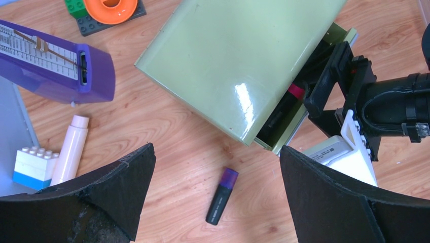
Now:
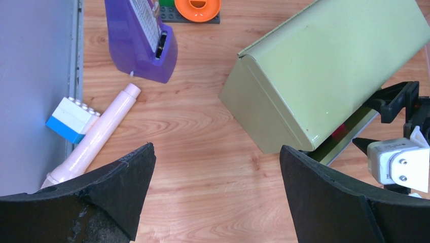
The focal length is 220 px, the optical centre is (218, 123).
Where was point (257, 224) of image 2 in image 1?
[245, 210]
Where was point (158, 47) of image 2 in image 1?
[83, 71]
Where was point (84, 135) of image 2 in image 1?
[50, 180]
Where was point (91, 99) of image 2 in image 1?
[47, 141]
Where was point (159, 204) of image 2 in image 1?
[146, 218]
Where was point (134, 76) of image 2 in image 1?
[78, 104]
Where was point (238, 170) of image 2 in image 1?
[211, 165]
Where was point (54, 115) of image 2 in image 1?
[16, 170]
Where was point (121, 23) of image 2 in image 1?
[13, 72]
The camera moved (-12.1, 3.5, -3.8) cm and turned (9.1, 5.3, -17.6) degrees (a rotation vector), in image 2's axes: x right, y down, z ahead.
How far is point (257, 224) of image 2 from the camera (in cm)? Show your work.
In image 1: (245, 210)
Lens distortion: small
Without the rotation = (245, 210) rotated by (-9.1, -5.3, 17.6) degrees = (191, 254)
Shift in x = 191 - 257 = -66 px
Pixels from centre = 191 - 218 = -27 px
Depth = (focal length · move right - pixels from centre · move ahead) / shift = (220 · (-12.1) - (-27) · (-3.8)) / (-66) = (-2662 - 102.6) / (-66) = -2764.6 / (-66) = 41.9 cm
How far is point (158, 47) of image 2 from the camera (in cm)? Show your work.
In image 1: (83, 71)
Lens distortion: small
Without the rotation = (83, 71) rotated by (-9.1, -5.3, 17.6) degrees = (77, 63)
Shift in x = 77 - 158 = -81 px
Pixels from centre = 77 - 218 = -141 px
Depth = (focal length · move right - pixels from centre · move ahead) / shift = (220 · (-12.1) - (-141) · (-3.8)) / (-81) = (-2662 - 535.8) / (-81) = -3197.8 / (-81) = 39.5 cm
